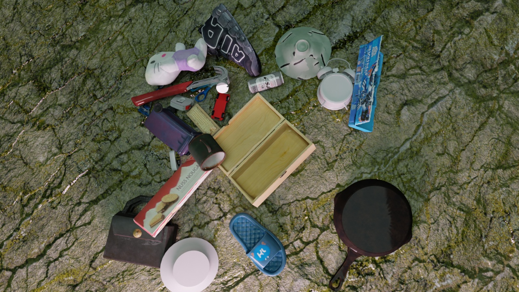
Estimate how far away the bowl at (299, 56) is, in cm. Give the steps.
Opposite edges: (274, 53), (331, 53)
True size across the view: about 17.1 cm
Apparent size = 331 - 274 = 57 px
Focal length: about 370 px
Depth = focal length * true size / apparent size = 370 * 17.1 / 57 = 111.0 cm
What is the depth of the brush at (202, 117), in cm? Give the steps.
Opposite edges: (191, 108), (214, 133)
True size across the view: about 10.9 cm
Apparent size = sqrt((214 - 191)^2 + (133 - 108)^2) = 34 px
Depth = focal length * true size / apparent size = 370 * 10.9 / 34 = 118.6 cm
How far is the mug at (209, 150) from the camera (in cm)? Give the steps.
Opposite edges: (196, 136), (217, 166)
True size across the view: about 10.7 cm
Apparent size = sqrt((217 - 196)^2 + (166 - 136)^2) = 37 px
Depth = focal length * true size / apparent size = 370 * 10.7 / 37 = 107.0 cm
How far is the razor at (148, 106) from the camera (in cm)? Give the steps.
Opposite edges: (160, 85), (145, 116)
True size across the view: about 11.0 cm
Apparent size = sqrt((160 - 145)^2 + (116 - 85)^2) = 34 px
Depth = focal length * true size / apparent size = 370 * 11.0 / 34 = 119.7 cm
